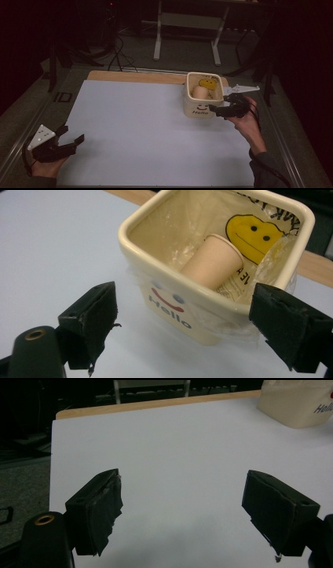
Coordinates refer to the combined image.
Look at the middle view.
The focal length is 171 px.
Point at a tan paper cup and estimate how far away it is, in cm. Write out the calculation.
Pixel: (213, 262)
Edge pixels: (197, 251), (229, 276)
Size in the image = sqrt((229 - 197)^2 + (276 - 251)^2) = 41 px
Physical size: about 5.8 cm
Depth = focal length * physical size / size in the image = 171 * 5.8 / 41 = 24.2 cm
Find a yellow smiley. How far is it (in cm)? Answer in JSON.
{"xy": [251, 233], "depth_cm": 23.5}
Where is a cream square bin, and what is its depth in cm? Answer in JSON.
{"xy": [172, 307], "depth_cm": 20.0}
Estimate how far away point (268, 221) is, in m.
0.206
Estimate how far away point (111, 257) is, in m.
0.340
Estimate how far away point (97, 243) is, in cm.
36.0
